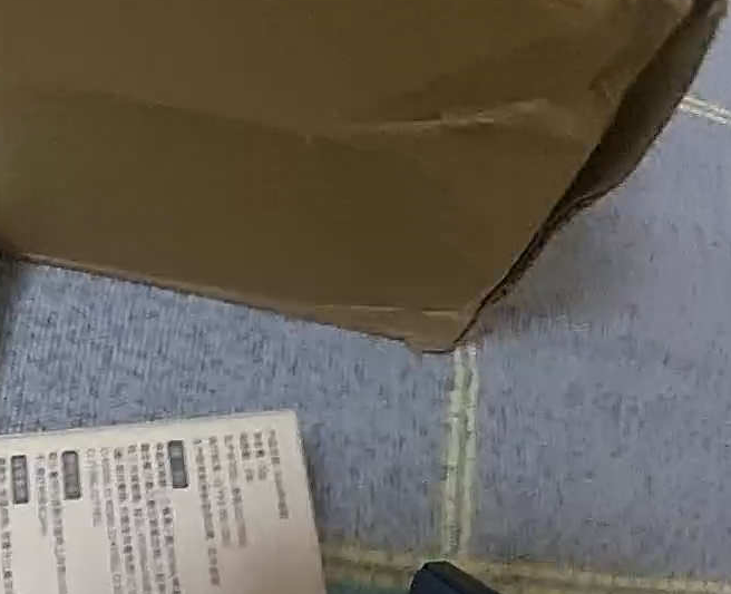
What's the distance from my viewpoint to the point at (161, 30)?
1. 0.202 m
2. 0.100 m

2

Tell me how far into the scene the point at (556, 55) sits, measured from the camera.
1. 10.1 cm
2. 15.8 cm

1

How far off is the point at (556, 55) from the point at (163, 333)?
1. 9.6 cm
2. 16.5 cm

1

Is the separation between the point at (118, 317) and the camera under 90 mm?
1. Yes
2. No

2

